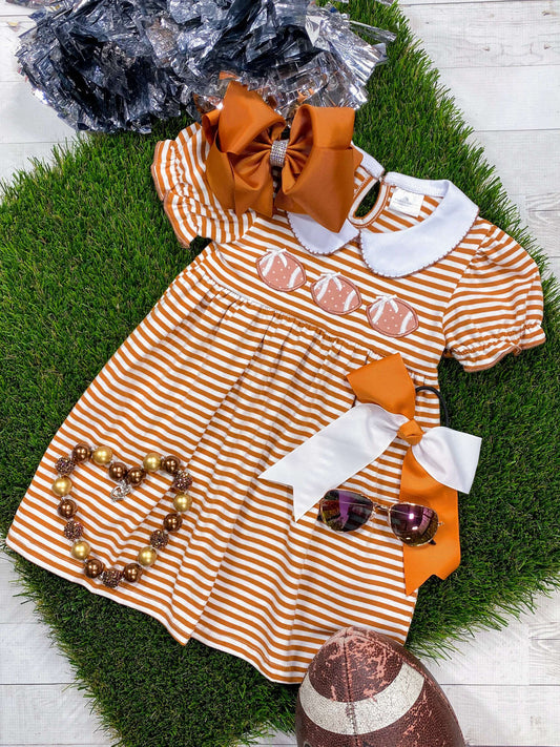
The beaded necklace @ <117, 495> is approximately 13.8 cm in width.
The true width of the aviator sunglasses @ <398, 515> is 10.2 cm.
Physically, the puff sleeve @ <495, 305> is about 13.0 cm in length.
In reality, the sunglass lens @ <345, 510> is 5.0 cm wide.
